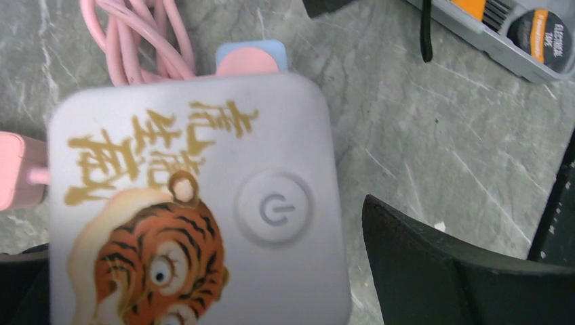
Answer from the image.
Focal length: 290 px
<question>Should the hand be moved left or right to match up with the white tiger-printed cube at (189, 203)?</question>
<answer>left</answer>
